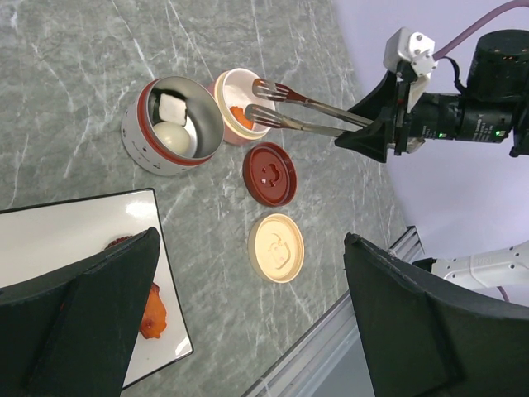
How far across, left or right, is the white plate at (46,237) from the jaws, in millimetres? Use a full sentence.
Lining my fingers up with the white plate at (46,237) takes a sideways move of 220 mm to the left.
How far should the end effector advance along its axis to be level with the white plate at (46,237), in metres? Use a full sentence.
Ignoring sideways offset, the white plate at (46,237) is ahead of the fingertips along the tool axis by 0.097 m.
